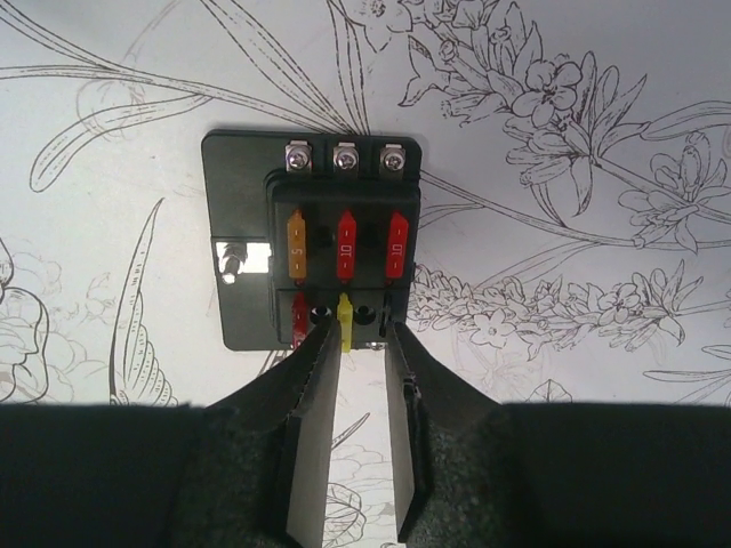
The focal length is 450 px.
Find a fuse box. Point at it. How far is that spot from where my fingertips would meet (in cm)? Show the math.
Where the fingertips would meet: pixel (351, 331), depth ~ 14.9 cm
Fuse box: pixel (326, 204), depth ~ 13.8 cm
Forward = object depth - fingertip depth = 13.8 - 14.9 = -1.1 cm
Right of the fingertips ~ -0.8 cm
Down from the fingertips ~ -4.0 cm
Distance = sqrt(forward**2 + right**2 + down**2) = sqrt((-1.1)**2 + (-0.8)**2 + (-4.0)**2) = 4.2 cm
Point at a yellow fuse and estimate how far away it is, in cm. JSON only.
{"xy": [295, 225], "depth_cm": 13.5}
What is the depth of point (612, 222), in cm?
17.5
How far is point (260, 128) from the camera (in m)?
0.143
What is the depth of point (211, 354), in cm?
18.6
